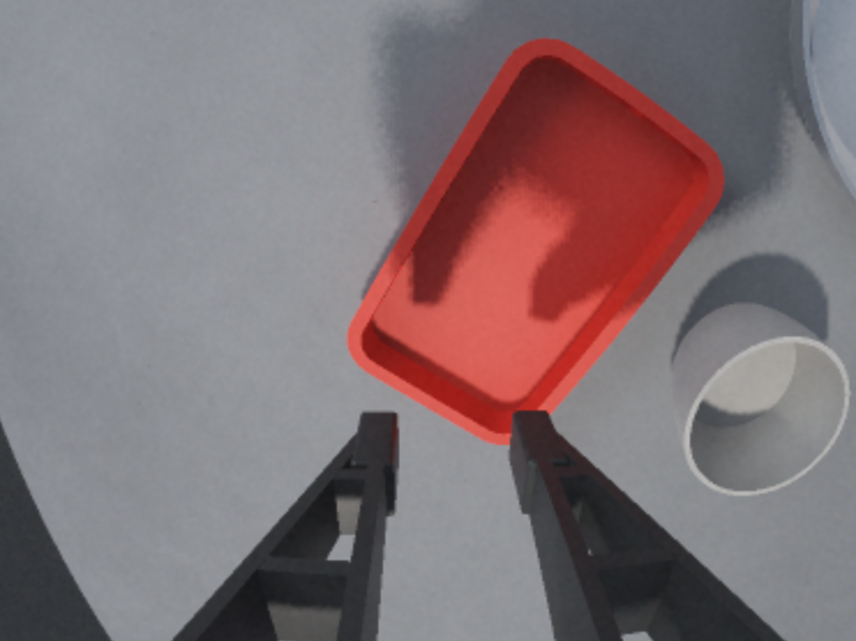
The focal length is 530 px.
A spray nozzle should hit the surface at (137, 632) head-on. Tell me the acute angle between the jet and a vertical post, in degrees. 0
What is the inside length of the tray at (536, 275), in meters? 0.102
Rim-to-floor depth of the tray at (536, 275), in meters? 0.013
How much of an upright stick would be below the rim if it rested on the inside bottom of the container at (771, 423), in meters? 0.031
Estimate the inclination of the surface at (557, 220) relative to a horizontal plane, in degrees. 0
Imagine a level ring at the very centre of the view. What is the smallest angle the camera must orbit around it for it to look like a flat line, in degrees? 64
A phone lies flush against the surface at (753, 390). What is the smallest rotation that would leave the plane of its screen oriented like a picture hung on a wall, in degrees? 90
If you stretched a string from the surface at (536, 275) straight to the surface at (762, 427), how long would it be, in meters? 0.099
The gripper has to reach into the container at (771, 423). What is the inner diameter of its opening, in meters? 0.052
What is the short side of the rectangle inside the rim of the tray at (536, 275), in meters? 0.058
